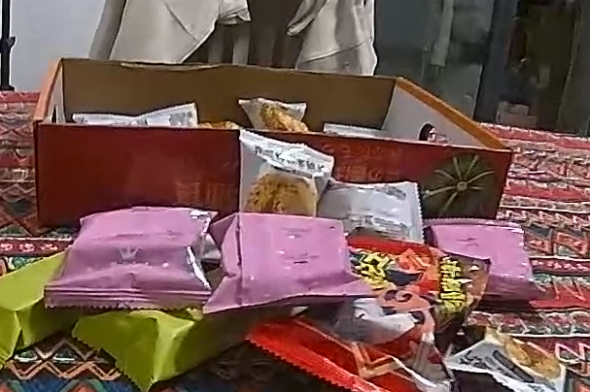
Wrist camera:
1. If a spotlight sweeping sideways lit the pink snack packet seen at x=131, y=258 first and then the white packet seen at x=385, y=211, which way was it moving, right or left?
right
2. If the arm must stay on the far side of the pink snack packet seen at x=131, y=258 from the white packet seen at x=385, y=211, which side of the pink snack packet seen at x=131, y=258 should it be on, left or right?
left
